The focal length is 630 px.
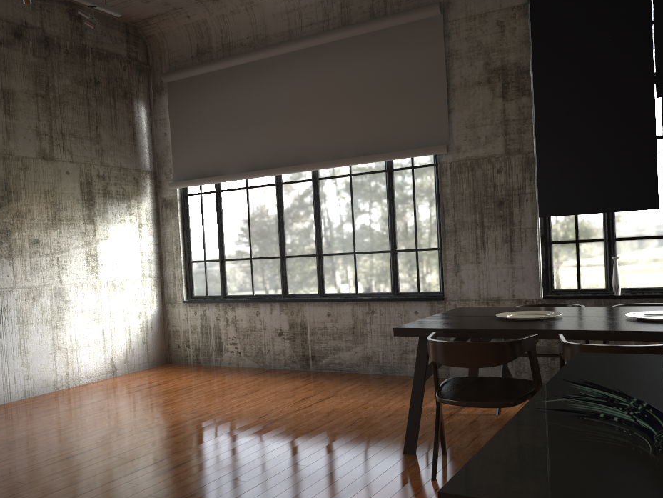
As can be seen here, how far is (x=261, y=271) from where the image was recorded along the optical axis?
9227 mm

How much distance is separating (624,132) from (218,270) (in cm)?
584

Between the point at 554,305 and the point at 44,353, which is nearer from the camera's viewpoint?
the point at 554,305

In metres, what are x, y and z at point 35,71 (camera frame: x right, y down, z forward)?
(-3.84, -2.29, 8.32)

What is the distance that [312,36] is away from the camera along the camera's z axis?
27.5 feet

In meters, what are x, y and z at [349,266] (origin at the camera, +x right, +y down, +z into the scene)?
(0.24, 0.23, 8.50)

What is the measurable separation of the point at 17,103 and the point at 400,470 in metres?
6.64

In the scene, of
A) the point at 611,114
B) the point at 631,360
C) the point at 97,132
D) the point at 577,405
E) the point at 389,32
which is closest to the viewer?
the point at 577,405

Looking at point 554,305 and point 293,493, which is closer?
point 293,493

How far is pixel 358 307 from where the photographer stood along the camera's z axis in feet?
27.3

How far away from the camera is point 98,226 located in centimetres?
904

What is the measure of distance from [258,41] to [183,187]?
2404 mm

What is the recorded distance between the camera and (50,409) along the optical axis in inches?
285

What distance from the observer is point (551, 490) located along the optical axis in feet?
2.92

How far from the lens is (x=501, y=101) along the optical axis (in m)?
7.34

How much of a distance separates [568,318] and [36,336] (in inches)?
255

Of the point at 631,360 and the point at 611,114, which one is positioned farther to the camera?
the point at 611,114

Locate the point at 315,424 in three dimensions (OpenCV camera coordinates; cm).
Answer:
(-16, 167, 596)

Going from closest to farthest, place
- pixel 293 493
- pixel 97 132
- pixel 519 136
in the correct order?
pixel 293 493, pixel 519 136, pixel 97 132

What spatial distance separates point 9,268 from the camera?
7834mm

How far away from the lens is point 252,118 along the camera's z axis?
9.08 metres

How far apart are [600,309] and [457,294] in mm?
2333

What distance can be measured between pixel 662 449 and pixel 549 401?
1.02ft
